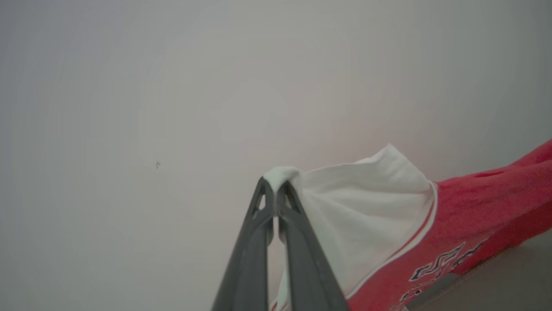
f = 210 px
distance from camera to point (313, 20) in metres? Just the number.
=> 0.329
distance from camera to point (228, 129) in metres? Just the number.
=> 0.296
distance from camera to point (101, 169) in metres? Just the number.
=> 0.292
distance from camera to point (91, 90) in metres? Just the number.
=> 0.278
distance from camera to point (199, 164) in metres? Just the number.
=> 0.297
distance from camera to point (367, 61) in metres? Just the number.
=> 0.336
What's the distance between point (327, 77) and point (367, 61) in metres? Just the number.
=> 0.076
